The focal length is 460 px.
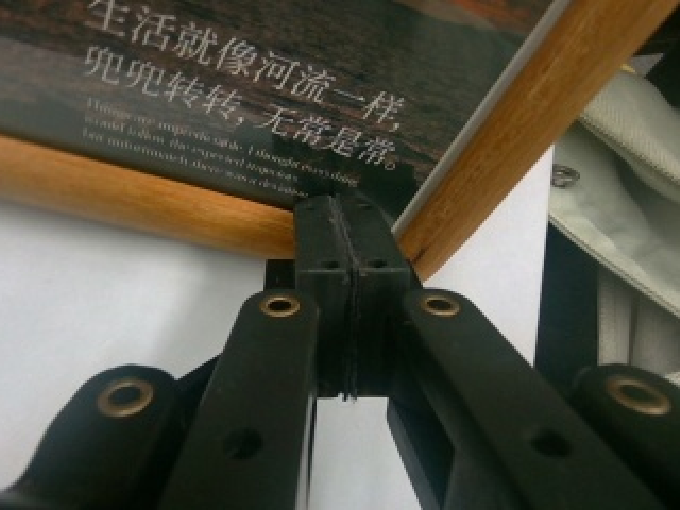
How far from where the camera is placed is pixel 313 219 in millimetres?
83

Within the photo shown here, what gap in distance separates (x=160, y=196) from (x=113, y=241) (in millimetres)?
22

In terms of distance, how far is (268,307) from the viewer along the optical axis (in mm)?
64

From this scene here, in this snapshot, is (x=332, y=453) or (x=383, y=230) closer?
(x=383, y=230)

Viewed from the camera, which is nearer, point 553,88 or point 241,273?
point 553,88

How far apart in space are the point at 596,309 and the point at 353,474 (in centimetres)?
12.3

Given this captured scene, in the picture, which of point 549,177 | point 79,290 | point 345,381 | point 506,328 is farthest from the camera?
point 549,177

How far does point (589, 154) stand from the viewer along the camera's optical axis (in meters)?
0.193

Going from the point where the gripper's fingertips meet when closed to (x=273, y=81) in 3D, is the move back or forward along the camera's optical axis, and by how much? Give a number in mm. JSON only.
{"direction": "back", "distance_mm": 27}

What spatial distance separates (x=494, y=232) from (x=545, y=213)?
0.081 feet

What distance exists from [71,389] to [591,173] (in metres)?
0.196

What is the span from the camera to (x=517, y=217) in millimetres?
159

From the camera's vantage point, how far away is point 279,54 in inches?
3.02

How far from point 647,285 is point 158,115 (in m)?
0.175

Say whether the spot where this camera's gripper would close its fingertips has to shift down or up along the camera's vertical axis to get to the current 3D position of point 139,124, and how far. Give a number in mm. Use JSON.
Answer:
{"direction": "up", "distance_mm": 20}

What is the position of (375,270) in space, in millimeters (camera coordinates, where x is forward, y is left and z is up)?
(69, -5, -2)

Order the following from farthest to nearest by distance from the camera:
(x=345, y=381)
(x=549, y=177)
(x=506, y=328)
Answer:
(x=549, y=177) → (x=506, y=328) → (x=345, y=381)

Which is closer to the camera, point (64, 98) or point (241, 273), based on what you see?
point (64, 98)

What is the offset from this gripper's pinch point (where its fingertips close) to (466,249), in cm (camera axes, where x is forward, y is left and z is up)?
(3.9, -4.3, -0.3)

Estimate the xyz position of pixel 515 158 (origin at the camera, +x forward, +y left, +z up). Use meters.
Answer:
(0.089, -0.032, 0.018)

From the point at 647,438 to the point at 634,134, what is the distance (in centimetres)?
16.6

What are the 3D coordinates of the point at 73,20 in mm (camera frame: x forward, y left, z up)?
(71, 43, 38)

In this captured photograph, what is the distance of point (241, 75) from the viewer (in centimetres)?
7.9

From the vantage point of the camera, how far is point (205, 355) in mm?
107

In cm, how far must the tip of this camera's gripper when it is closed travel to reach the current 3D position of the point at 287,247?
1.4

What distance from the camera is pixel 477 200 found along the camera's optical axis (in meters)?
0.092

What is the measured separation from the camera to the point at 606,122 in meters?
0.181
